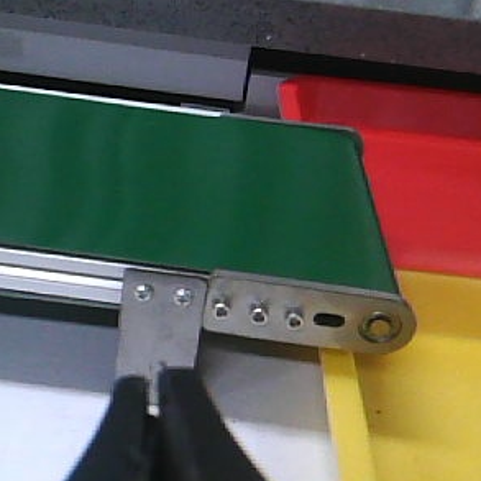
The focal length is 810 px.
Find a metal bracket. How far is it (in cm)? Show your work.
Position in the image: (160, 317)
Endpoints: (121, 328), (199, 336)
Size in pixels = √((199 − 121)² + (336 − 328)²) = 78 px
Physical size ≈ 3.2 cm
Depth = focal length × physical size / size in pixels = 810 × 3.2 / 78 = 33.2 cm
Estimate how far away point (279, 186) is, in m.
0.381
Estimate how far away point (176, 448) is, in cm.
9.0
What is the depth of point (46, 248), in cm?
32.0
